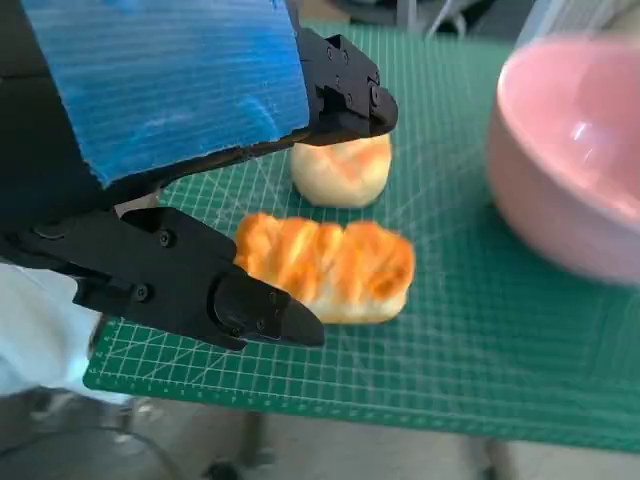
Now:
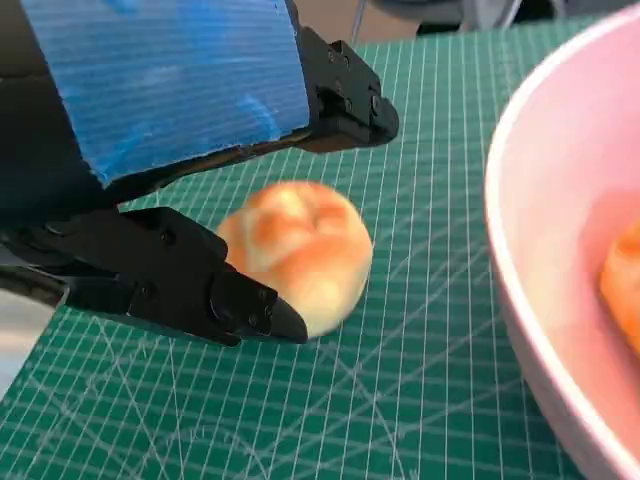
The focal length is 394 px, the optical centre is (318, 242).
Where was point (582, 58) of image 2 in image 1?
[530, 64]
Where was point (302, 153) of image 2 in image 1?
hidden
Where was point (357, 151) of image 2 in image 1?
hidden
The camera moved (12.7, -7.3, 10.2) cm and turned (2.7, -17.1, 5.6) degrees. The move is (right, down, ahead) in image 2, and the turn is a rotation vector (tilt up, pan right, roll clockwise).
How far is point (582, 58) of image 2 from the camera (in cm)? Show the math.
In image 1: (530, 64)
Lens distortion: small
Corrected for the turn = (530, 64) rotated by (-2.7, 17.1, -5.6) degrees = (684, 16)
Disparity in x = 684 - 582 = 102 px
Pixels from centre = 684 - 318 = 366 px
Depth = (focal length * move right - pixels from centre * move ahead) / disparity = (394 * 12.7 - 366 * 10.2) / 102 = (5003.8 - 3733.2) / 102 = 1270.6 / 102 = 12.5 cm
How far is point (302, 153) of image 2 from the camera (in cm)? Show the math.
In image 1: hidden, so can't triangulate
Depth by eye ~ 26.9 cm
